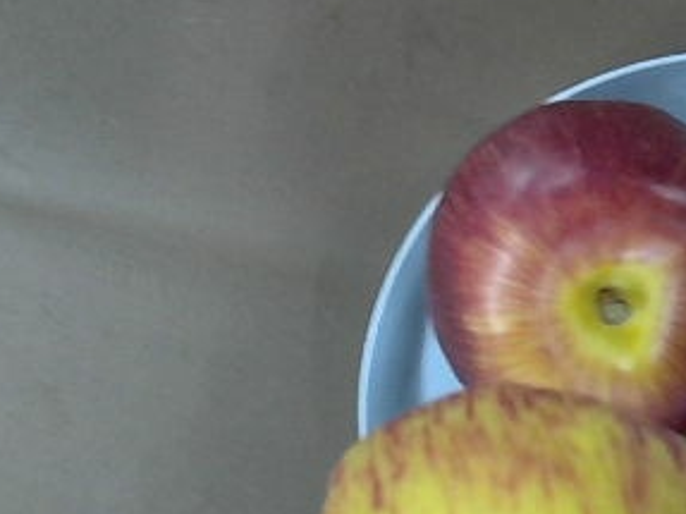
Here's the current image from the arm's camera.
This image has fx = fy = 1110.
Q1. Please tell me the depth of the surface at column 142, row 278 as seen from the camera. (in mm) Tell me briefly.
A1. Maybe 307 mm.

Q2. Please tell me the depth of the surface at column 264, row 216 as seen from the camera. (in mm) Tell me briefly.
A2. Maybe 300 mm.

Q3. Please tell me the depth of the surface at column 328, row 366 as seen from the camera. (in mm) Tell me briefly.
A3. Maybe 305 mm.

Q4. Please tell me the depth of the surface at column 503, row 197 as seen from the camera. (in mm) Tell me briefly.
A4. Maybe 227 mm.

